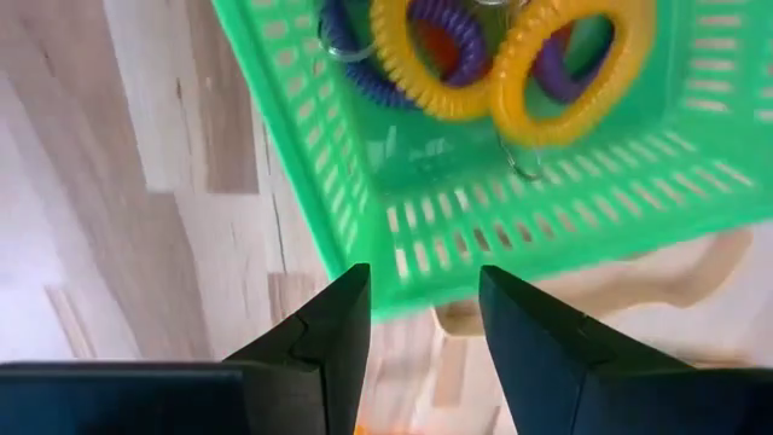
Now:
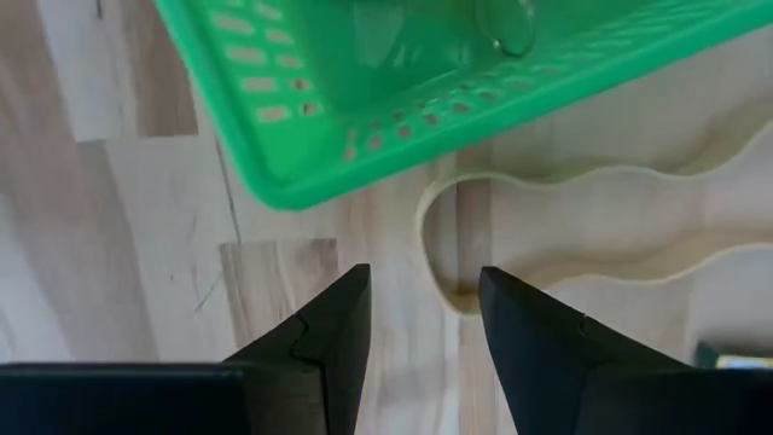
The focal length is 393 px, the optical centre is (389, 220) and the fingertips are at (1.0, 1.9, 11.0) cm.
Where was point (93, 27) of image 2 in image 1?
[171, 102]
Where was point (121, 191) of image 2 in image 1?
[187, 232]
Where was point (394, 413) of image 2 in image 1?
[387, 385]
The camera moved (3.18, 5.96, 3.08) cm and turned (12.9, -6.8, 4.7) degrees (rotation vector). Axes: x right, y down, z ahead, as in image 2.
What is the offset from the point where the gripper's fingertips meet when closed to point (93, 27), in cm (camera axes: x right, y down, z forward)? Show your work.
In image 1: (171, 102)
Lens distortion: small
With the camera's turn undone = (171, 102) rotated by (-12.9, 6.8, -4.7) degrees = (230, 212)
Disparity in y = 212 - 27 = 185 px
Pixels from centre = 212 - 220 = -8 px
Depth = (focal length × move down - pixels from centre × move ahead) / disparity = (393 × 5.96 - (-8) × 3.08) / 185 = (2342.28 - (-24.64)) / 185 = 2366.92 / 185 = 12.8 cm
Right of the camera ≈ -9.8 cm
Down from the camera ≈ -6.4 cm
Offset = (right, down, depth) - fingertips = (-9.8, -6.4, 12.8) - (1.0, 1.9, 11.0) = (-10.8, -8.3, 1.8) cm
Between the fingers? no
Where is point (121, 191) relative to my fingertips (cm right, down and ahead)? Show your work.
In image 1: (187, 232)
Lens distortion: small
With the camera's turn undone = (187, 232) rotated by (-12.9, 6.8, -4.7) degrees = (242, 334)
Disparity in y = 334 - 191 = 143 px
Pixels from centre = 334 - 220 = 114 px
Depth = (focal length × move down - pixels from centre × move ahead) / disparity = (393 × 5.96 - 114 × 3.08) / 143 = (2342.28 - 351.12) / 143 = 1991.16 / 143 = 13.9 cm
Right of the camera = (x - centre x) × depth / focal length = (121 - 389) × 13.9 / 393 = -9.5 cm
Down from the camera = (y - centre y) × depth / focal length = (191 - 220) × 13.9 / 393 = -1.0 cm
Offset = (right, down, depth) - fingertips = (-9.5, -1.0, 13.9) - (1.0, 1.9, 11.0) = (-10.5, -2.9, 2.9) cm
Between the fingers? no
